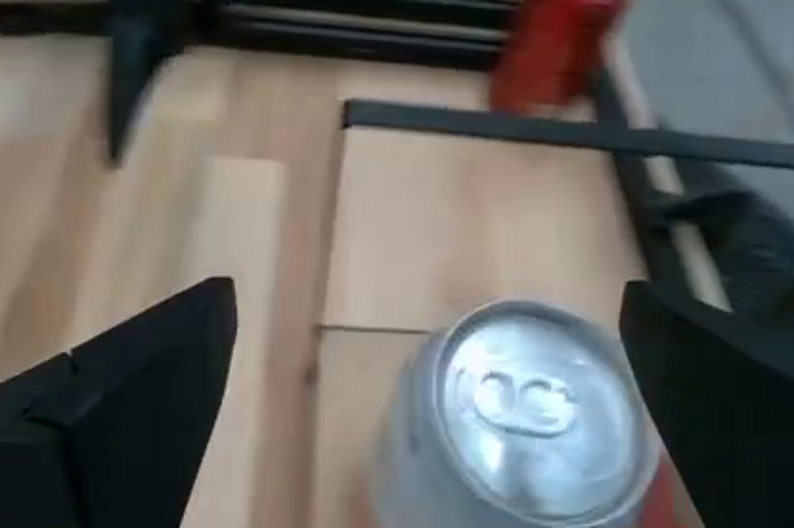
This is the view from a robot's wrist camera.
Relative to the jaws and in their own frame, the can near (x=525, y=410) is 0.025 metres to the right, 0.042 metres down and 0.024 metres forward.
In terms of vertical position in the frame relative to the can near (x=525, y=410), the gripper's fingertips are further up.
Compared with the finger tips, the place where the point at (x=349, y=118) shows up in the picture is higher.
